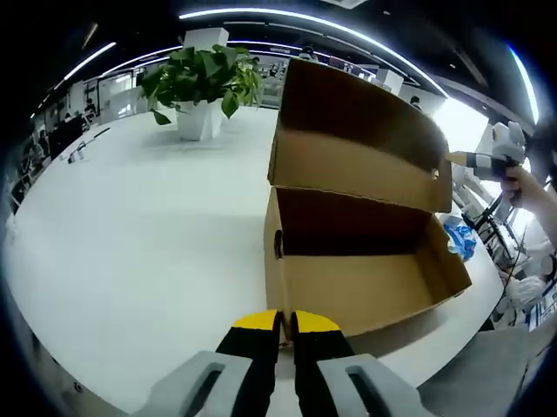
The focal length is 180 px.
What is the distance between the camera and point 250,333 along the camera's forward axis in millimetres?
79

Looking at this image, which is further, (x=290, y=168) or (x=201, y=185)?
(x=201, y=185)

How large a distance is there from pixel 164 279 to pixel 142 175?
273 mm

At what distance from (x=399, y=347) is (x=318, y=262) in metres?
0.17

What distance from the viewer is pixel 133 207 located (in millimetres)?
242

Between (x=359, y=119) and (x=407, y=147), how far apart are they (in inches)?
3.76

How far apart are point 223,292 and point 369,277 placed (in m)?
0.20

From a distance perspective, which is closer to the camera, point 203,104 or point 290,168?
point 290,168

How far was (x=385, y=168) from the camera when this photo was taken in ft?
0.74

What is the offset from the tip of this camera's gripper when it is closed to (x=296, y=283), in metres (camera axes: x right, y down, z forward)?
(0.014, 0.019, 0.089)

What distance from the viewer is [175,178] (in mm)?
313

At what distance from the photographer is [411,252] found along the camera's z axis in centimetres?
29.3

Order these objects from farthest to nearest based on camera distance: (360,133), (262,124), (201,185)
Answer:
(262,124) > (201,185) > (360,133)

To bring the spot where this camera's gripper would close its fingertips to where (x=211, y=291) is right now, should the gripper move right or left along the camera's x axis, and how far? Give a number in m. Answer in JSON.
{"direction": "left", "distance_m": 0.085}

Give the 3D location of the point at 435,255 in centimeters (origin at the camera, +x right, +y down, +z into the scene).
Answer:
(26.2, 5.2, 24.3)

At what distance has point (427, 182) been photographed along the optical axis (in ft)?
0.81

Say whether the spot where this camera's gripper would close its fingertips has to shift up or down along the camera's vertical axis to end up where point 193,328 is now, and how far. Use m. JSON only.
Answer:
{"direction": "down", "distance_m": 0.059}

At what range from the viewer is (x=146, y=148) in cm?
38.6

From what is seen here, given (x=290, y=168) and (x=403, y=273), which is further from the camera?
(x=403, y=273)

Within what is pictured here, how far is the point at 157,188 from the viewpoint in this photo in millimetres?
283

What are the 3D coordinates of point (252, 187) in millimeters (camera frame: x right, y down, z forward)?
(-65, -74, 337)

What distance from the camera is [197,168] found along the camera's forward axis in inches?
13.79

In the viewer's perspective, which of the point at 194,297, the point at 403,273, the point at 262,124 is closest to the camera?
the point at 194,297

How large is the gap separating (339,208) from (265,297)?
14.1 cm

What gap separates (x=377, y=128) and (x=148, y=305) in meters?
0.36

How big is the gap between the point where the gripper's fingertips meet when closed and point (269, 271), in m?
0.06

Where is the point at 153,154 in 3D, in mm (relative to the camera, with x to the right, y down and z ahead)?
(-358, -193, 367)
